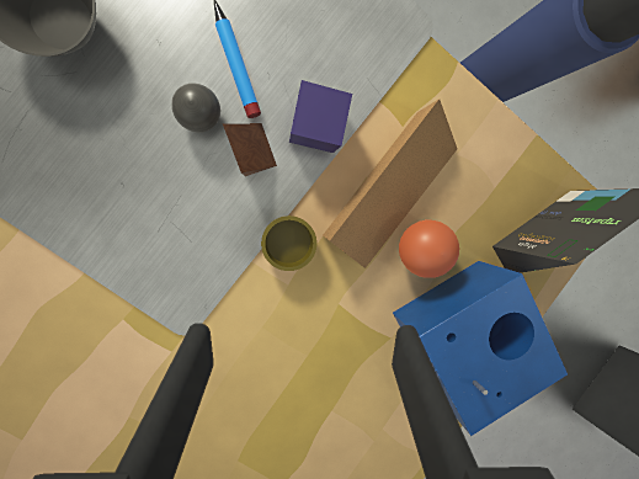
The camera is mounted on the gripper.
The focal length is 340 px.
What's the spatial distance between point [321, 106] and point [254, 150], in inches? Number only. 3
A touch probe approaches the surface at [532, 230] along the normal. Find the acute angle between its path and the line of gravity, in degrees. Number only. 90
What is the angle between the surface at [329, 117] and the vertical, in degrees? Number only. 90
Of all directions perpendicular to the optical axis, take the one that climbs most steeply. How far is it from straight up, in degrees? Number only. 80
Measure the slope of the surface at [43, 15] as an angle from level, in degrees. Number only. 0
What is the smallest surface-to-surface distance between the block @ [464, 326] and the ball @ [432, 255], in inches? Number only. 1
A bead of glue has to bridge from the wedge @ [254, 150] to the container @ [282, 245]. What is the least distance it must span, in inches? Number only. 2
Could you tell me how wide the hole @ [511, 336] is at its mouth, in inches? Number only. 2
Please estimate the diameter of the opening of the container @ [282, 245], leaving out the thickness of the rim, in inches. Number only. 2
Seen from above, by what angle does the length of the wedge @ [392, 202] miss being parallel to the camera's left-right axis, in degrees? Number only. 52
